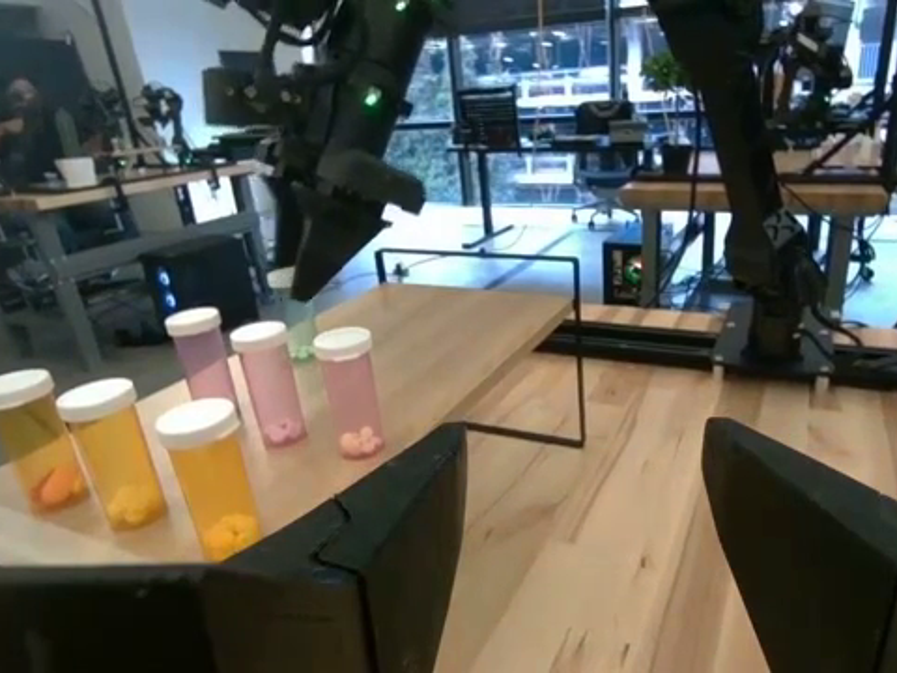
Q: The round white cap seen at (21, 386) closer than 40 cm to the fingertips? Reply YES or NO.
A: YES.
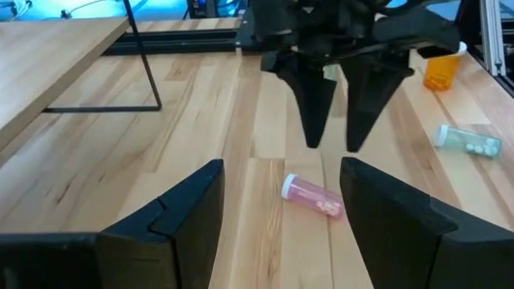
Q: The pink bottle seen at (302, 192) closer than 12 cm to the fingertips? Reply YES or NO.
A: NO.
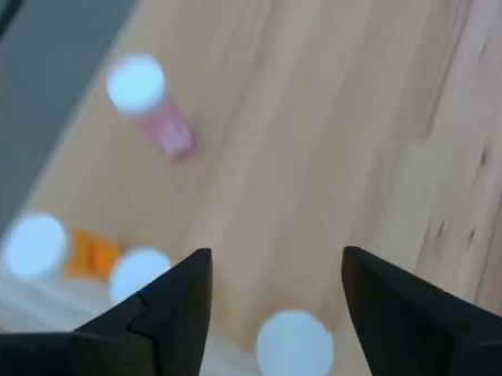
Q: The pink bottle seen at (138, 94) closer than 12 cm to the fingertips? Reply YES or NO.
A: YES.
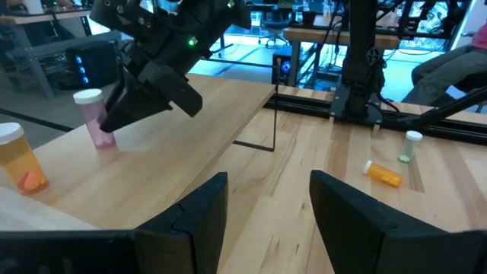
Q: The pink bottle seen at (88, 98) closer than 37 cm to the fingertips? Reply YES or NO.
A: YES.
